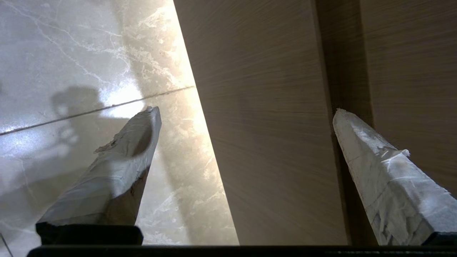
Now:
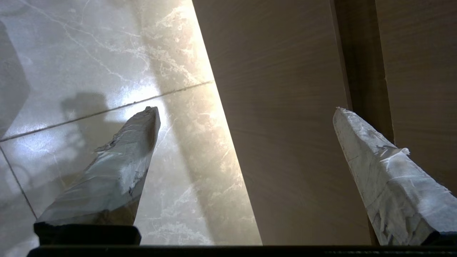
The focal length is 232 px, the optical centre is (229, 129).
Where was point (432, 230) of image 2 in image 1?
on the gripper
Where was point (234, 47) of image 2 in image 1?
[215, 54]
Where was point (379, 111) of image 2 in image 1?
hidden
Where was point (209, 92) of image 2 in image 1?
[192, 97]
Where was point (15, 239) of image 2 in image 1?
out of view
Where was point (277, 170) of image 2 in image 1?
[258, 186]
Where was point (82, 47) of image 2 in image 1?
[56, 45]
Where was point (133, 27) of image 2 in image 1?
[113, 26]
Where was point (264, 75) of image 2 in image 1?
[245, 85]
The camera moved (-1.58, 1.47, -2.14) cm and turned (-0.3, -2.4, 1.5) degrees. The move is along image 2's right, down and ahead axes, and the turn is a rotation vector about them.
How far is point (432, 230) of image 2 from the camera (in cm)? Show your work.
Same point in image 1: it moves with the camera, so can't triangulate
Depth by eye ≈ 6.1 cm
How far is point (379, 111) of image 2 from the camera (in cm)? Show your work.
Same point in image 1: hidden, so can't triangulate
Depth by eye ≈ 17.4 cm
